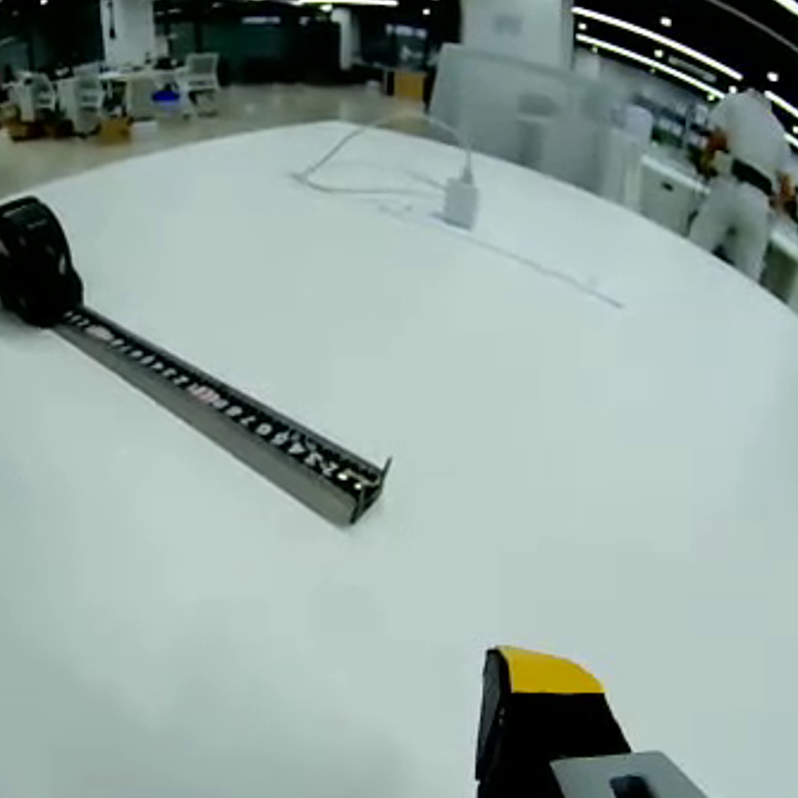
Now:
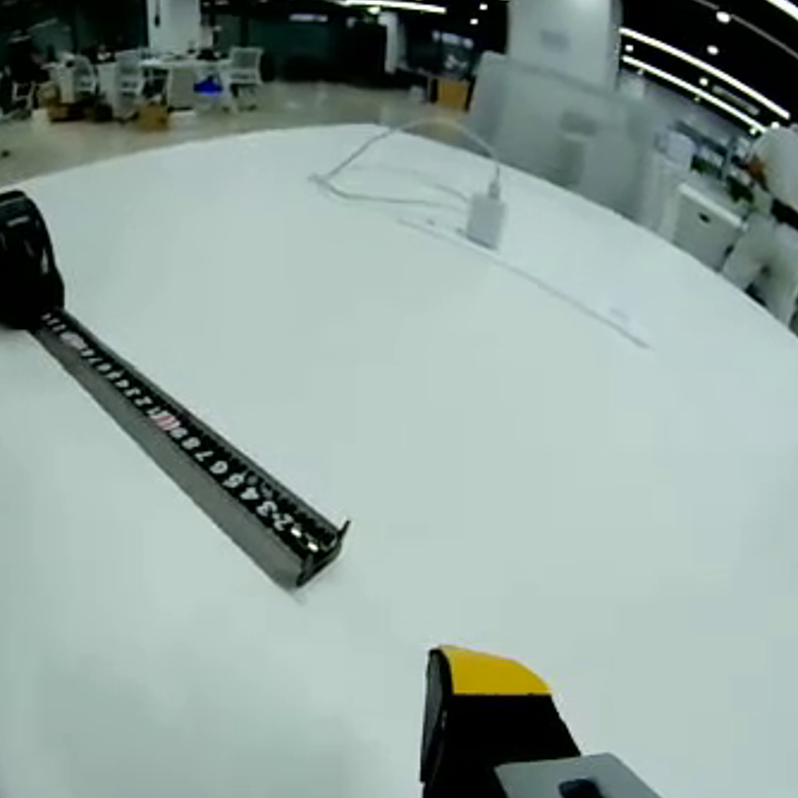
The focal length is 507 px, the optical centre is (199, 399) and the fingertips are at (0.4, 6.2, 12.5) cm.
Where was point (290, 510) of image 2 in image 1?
[334, 458]
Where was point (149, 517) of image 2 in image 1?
[205, 479]
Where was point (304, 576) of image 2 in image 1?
[356, 513]
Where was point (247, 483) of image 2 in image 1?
[291, 440]
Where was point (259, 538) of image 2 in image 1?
[309, 486]
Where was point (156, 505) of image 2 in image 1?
[209, 468]
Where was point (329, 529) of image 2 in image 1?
[372, 470]
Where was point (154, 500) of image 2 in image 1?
[201, 466]
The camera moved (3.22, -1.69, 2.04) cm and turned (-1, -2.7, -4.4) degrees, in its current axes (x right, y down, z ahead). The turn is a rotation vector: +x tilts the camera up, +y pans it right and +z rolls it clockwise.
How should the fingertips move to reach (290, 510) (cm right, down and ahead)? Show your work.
Match in image 1: (334, 458)
Lens distortion: small
Corrected for the turn = (334, 458) rotated by (1, 2.7, 4.4) degrees = (355, 461)
Shift in x = 355 - 290 = 65 px
Pixels from centre = 355 - 199 = 156 px
Depth = (focal length · move right - pixels from centre · move ahead) / shift = (507 · 3.22 - 156 · 2.04) / 65 = (1632.54 - 318.24) / 65 = 1314.3 / 65 = 20.2 cm
Right of the camera = (x - centre x) · depth / focal length = (290 - 199) · 20.2 / 507 = 3.6 cm
Down from the camera = (y - centre y) · depth / focal length = (510 - 399) · 20.2 / 507 = 4.4 cm
From the fingertips = (right, down, depth) - fingertips = (3.6, 4.4, 20.2) - (0.4, 6.2, 12.5) = (3.2, -1.8, 7.7) cm
Between the fingers? no
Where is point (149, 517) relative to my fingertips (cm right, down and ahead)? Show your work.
Match in image 1: (205, 479)
Lens distortion: small
Corrected for the turn = (205, 479) rotated by (1, 2.7, 4.4) degrees = (223, 471)
Shift in x = 223 - 149 = 74 px
Pixels from centre = 223 - 199 = 24 px
Depth = (focal length · move right - pixels from centre · move ahead) / shift = (507 · 3.22 - 24 · 2.04) / 74 = (1632.54 - 48.96) / 74 = 1583.58 / 74 = 21.4 cm
Right of the camera = (x - centre x) · depth / focal length = (149 - 199) · 21.4 / 507 = -2.1 cm
Down from the camera = (y - centre y) · depth / focal length = (517 - 399) · 21.4 / 507 = 5.0 cm
From the fingertips = (right, down, depth) - fingertips = (-2.1, 5.0, 21.4) - (0.4, 6.2, 12.5) = (-2.5, -1.2, 8.9) cm
Between the fingers? no
